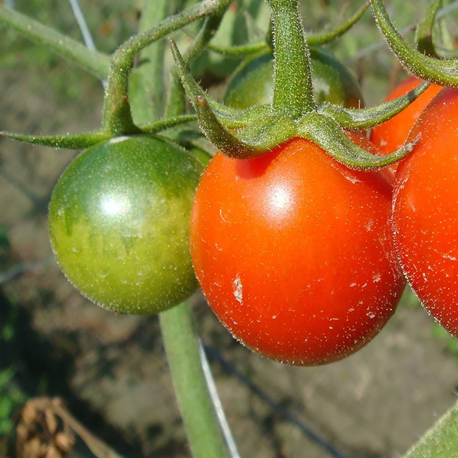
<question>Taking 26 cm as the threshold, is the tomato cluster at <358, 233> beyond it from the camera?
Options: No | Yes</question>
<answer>No</answer>
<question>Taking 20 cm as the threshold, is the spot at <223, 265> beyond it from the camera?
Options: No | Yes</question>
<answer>No</answer>
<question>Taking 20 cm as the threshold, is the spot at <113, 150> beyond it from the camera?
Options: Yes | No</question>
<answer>No</answer>
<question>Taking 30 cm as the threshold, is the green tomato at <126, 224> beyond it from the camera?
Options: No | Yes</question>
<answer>No</answer>
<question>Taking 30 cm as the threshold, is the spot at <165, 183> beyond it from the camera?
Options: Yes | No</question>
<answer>No</answer>
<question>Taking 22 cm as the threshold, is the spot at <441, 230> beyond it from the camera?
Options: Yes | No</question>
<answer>No</answer>
